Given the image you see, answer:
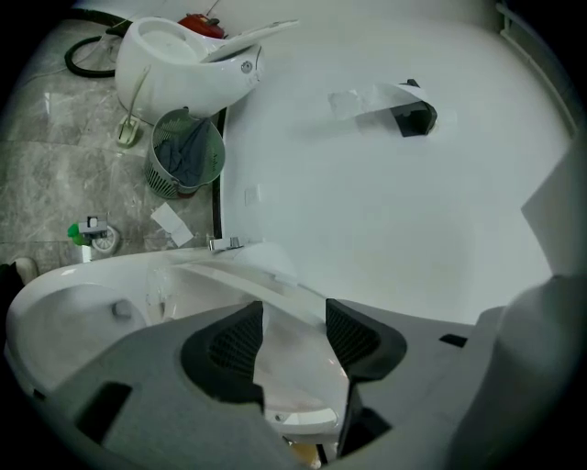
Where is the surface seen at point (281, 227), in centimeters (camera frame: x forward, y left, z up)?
(57.8, 5.3, 3.0)

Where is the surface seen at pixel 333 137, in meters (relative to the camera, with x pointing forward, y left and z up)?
(0.462, -0.153, 0.376)

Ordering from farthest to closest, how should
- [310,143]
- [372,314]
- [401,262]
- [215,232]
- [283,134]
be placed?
[215,232]
[283,134]
[310,143]
[401,262]
[372,314]

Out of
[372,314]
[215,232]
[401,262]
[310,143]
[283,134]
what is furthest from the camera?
[215,232]

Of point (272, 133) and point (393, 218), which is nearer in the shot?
point (393, 218)

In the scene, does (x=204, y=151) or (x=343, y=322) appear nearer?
(x=343, y=322)

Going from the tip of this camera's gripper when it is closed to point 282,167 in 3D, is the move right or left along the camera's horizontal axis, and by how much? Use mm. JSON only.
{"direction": "left", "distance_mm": 60}

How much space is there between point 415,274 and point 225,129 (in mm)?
1332

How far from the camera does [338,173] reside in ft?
1.509

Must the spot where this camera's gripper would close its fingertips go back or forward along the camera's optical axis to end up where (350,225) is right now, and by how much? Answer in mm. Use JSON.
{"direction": "forward", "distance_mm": 336}

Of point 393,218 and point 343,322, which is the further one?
point 393,218

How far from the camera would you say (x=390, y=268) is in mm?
385

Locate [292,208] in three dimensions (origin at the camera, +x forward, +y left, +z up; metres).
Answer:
(0.552, 0.007, 0.103)

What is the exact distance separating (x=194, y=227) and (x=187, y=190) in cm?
32.8

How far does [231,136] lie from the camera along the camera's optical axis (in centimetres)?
76.1

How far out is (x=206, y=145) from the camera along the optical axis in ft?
1.874

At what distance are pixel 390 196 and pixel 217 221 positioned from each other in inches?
34.78

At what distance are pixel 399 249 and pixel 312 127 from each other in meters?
0.577

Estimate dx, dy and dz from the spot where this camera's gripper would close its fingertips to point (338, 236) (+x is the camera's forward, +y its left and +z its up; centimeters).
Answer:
(35.6, -14.8, 4.6)

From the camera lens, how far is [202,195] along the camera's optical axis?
768 mm

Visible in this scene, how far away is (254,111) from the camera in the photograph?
666mm

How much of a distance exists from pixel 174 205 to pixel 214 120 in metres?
0.738

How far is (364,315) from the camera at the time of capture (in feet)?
0.211

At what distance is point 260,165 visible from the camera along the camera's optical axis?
635mm

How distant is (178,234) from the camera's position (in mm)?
621

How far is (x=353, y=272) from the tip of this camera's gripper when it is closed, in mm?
392

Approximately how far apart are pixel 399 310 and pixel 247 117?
1235 mm
